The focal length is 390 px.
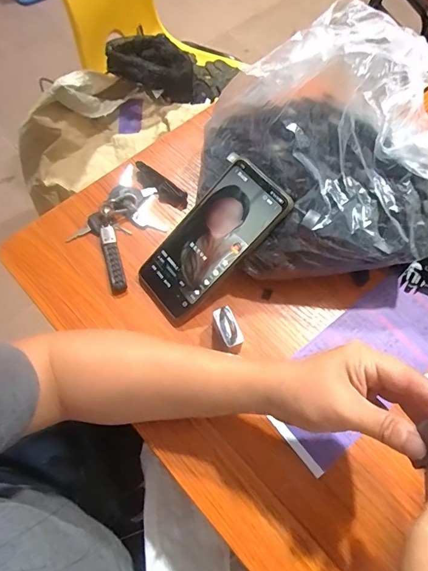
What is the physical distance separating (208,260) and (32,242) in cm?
21.1

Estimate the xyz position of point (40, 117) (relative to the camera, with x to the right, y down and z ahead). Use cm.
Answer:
(-33.5, -32.6, 73.4)

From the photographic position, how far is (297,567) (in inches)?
12.64

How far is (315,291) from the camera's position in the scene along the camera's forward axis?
0.43 metres

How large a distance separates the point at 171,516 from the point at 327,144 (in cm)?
42.0

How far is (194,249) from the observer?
15.72 inches

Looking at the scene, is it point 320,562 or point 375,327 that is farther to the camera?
point 375,327

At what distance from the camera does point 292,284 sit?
428mm

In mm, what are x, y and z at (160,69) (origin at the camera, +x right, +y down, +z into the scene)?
(-120, -487, 862)

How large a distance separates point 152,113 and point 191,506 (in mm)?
801

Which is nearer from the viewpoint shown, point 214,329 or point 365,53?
point 365,53

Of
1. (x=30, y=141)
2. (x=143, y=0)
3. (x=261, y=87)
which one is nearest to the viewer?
(x=261, y=87)

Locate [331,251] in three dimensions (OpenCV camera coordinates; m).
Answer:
(0.113, -0.033, 0.377)

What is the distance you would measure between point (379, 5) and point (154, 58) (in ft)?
2.98

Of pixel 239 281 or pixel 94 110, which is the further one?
pixel 94 110

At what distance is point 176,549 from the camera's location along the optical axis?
42.3 centimetres

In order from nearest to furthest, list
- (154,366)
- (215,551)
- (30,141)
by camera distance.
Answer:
(154,366)
(215,551)
(30,141)

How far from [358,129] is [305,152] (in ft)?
0.19

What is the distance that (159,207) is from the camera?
0.47 m

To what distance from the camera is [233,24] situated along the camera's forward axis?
166.0cm

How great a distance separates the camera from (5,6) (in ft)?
5.28

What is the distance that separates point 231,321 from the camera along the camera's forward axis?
1.176 feet

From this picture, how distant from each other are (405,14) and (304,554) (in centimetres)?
155.9
